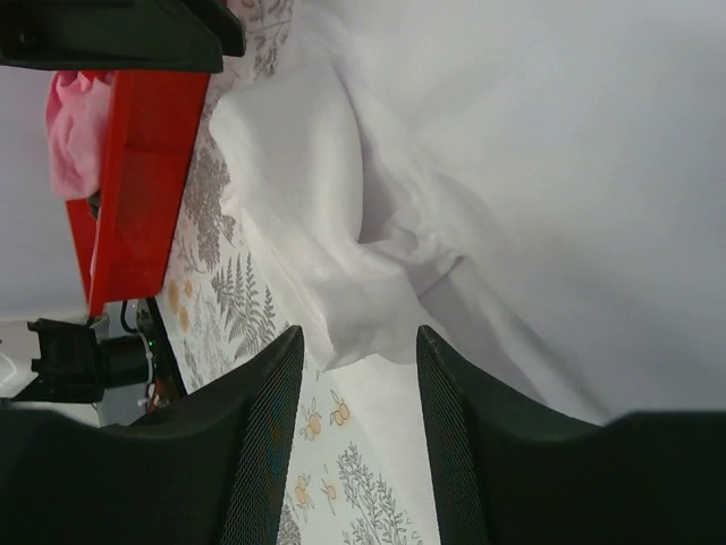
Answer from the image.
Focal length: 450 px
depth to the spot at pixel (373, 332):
19 centimeters
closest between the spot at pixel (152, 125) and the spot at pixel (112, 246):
The spot at pixel (152, 125)
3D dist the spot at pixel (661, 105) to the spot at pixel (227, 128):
18 centimeters
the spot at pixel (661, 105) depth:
13 centimeters
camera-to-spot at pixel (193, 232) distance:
45 centimeters
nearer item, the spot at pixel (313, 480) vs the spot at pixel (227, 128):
The spot at pixel (227, 128)
